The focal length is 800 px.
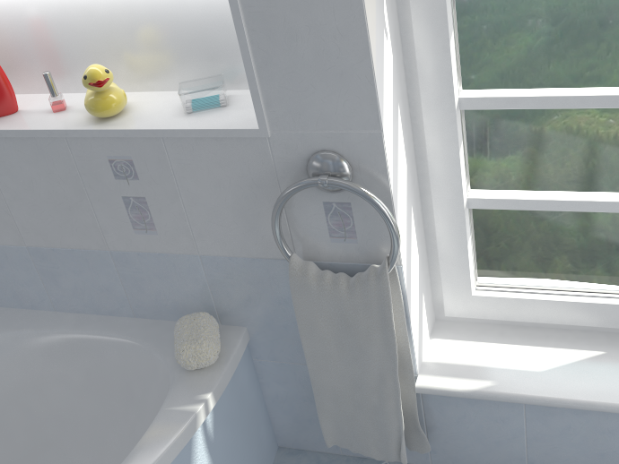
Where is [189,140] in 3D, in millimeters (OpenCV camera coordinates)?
(-258, -199, 1745)

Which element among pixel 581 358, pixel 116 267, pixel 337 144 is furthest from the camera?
pixel 116 267

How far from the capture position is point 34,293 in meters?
2.22

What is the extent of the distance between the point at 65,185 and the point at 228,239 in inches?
16.5

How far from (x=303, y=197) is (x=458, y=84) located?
0.41 metres

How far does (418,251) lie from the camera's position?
188cm

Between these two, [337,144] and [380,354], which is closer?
[337,144]

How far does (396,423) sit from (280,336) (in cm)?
36

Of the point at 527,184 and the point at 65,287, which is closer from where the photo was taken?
the point at 527,184

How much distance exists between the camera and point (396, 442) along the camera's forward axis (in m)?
1.97

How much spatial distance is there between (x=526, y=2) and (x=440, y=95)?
26 cm

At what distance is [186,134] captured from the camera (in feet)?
5.69

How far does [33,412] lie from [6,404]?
2.9 inches

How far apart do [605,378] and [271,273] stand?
817 mm

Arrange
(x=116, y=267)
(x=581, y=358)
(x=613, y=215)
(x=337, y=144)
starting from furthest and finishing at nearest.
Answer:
(x=116, y=267) → (x=581, y=358) → (x=613, y=215) → (x=337, y=144)

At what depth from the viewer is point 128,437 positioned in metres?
2.14

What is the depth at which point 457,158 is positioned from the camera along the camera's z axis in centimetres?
177

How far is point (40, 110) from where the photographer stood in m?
1.97

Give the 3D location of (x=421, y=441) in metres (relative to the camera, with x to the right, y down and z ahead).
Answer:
(0.28, 0.53, 2.00)

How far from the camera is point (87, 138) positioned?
1838 mm

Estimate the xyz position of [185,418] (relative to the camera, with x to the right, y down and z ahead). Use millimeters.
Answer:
(-275, 416, 1793)

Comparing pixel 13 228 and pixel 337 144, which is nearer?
pixel 337 144

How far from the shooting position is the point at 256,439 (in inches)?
83.0
